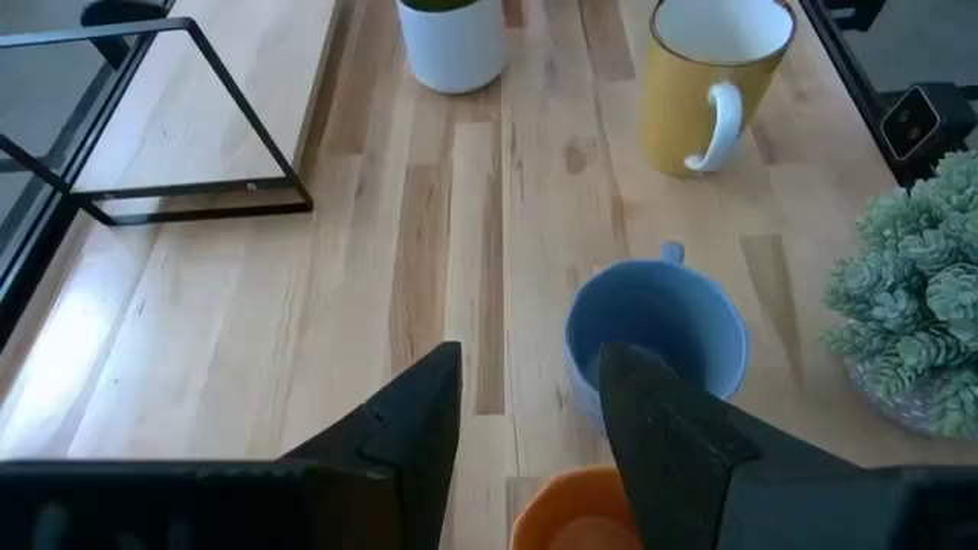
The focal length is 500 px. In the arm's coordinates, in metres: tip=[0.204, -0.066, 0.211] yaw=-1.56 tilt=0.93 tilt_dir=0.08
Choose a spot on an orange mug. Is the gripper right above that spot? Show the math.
Orange mug: at (573, 517)
Where the gripper would land: (546, 493)
Offset right in the image: about 0.015 m
Offset up in the image: about -0.002 m
Image right, in the arm's axes = (cos(yaw), sin(yaw)) = (cos(-1.56), sin(-1.56)) = (0.011, -1.000)
Image up, in the arm's axes = (-sin(yaw), cos(yaw)) = (1.000, 0.011)
Move = offset right * image right + offset up * image up = 0.015 * (0.011, -1.000) + (-0.002) * (1.000, 0.011) = (-0.002, -0.015) m
Target = tip + move = (0.204, -0.066) + (-0.002, -0.015) = (0.202, -0.081) m
Distance to move = sqrt((-0.002)^2 + (-0.015)^2) = 0.015 m
Lined up (within 0.02 m)? 0.015 < 0.02, so yes
